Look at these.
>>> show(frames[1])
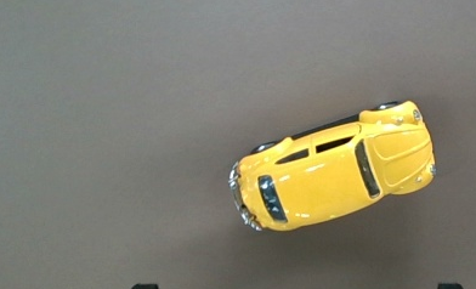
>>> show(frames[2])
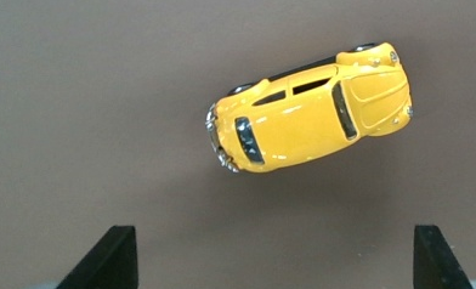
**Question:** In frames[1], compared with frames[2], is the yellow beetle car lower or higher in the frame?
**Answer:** Lower.

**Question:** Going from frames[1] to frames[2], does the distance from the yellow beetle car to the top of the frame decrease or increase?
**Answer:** Decrease.

